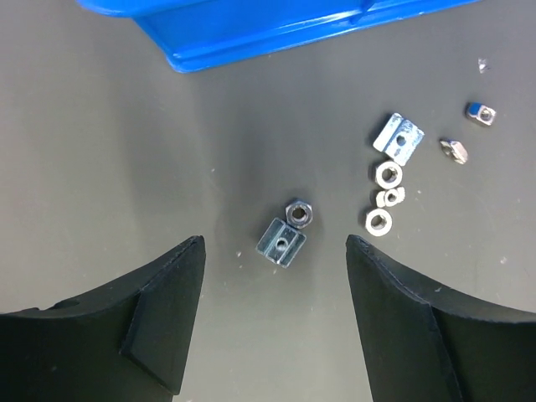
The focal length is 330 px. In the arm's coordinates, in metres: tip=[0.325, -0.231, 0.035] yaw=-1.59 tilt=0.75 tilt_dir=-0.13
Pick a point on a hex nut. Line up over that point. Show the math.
Hex nut: at (297, 212)
Where the gripper would land: (271, 235)
Error right in the image ≈ 0.014 m
Error up in the image ≈ 0.011 m
Image right, in the arm's axes = (cos(yaw), sin(yaw)) = (cos(-1.59), sin(-1.59)) = (-0.019, -1.000)
Image up, in the arm's axes = (-sin(yaw), cos(yaw)) = (1.000, -0.019)
Move = error right * image right + error up * image up = 0.014 * (-0.019, -1.000) + 0.011 * (1.000, -0.019) = (0.011, -0.014) m
Target = tip + move = (0.325, -0.231) + (0.011, -0.014) = (0.336, -0.245) m
Length of the move = sqrt(0.011^2 + (-0.014)^2) = 0.018 m
Already lined up (within 0.02 m)? 0.018 < 0.02, so yes
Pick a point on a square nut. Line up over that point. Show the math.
Square nut: at (282, 244)
Where the gripper would land: (271, 235)
Error right in the image ≈ 0.006 m
Error up in the image ≈ -0.005 m
Image right, in the arm's axes = (cos(yaw), sin(yaw)) = (cos(-1.59), sin(-1.59)) = (-0.019, -1.000)
Image up, in the arm's axes = (-sin(yaw), cos(yaw)) = (1.000, -0.019)
Move = error right * image right + error up * image up = 0.006 * (-0.019, -1.000) + (-0.005) * (1.000, -0.019) = (-0.005, -0.006) m
Target = tip + move = (0.325, -0.231) + (-0.005, -0.006) = (0.320, -0.237) m
Length of the move = sqrt((-0.005)^2 + (-0.006)^2) = 0.008 m
Already lined up (within 0.02 m)? 0.008 < 0.02, so yes
